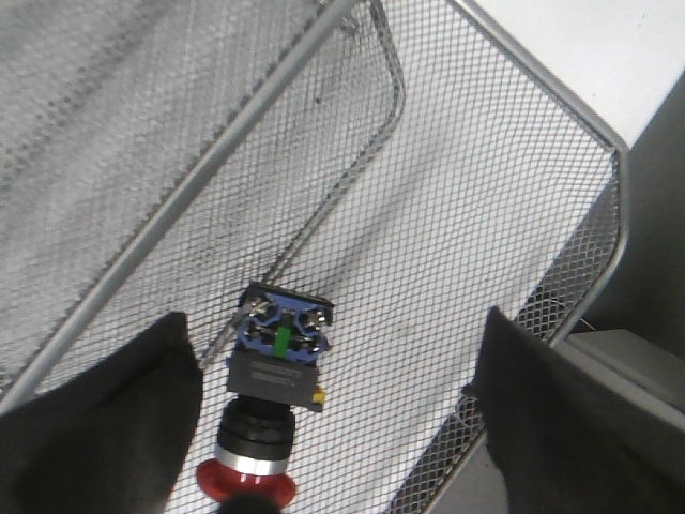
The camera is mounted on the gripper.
I want to know how far the spot at pixel (86, 299) is from the camera. I need it in inches. Return JSON.
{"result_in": 5.8}
What's the length of the vector from the spot at pixel (207, 123) to the spot at pixel (568, 468)? I need it in inches. Return JSON.
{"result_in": 5.2}
I need the actual distance from the spot at pixel (65, 407) to the spot at pixel (229, 93), not the on-screen one. I need it in inches. Return JSON.
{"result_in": 4.4}
Checking: how far is the spot at pixel (568, 468) from my camera right now? I need it in inches. Return JSON.
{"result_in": 3.2}
